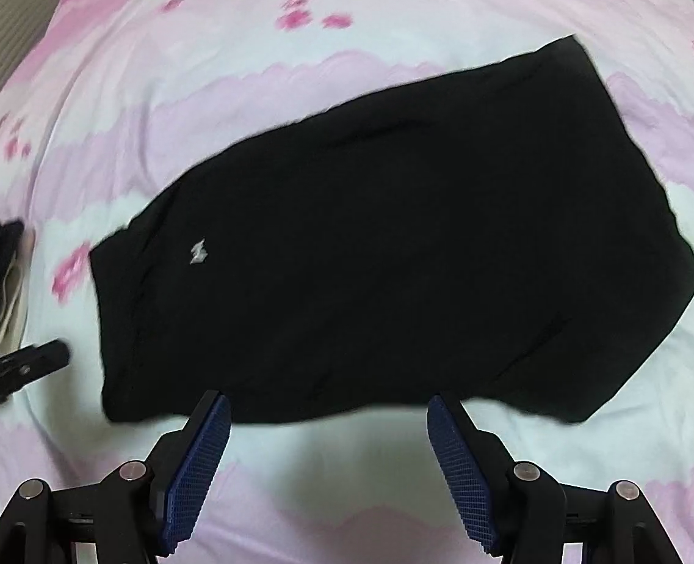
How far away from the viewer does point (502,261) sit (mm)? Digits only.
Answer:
247
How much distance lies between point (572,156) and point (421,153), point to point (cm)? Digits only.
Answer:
13.5
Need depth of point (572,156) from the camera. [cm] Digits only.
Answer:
26.9
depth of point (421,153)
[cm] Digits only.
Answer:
28.9
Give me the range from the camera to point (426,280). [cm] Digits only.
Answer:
25.0
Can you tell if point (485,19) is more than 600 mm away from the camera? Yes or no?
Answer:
no
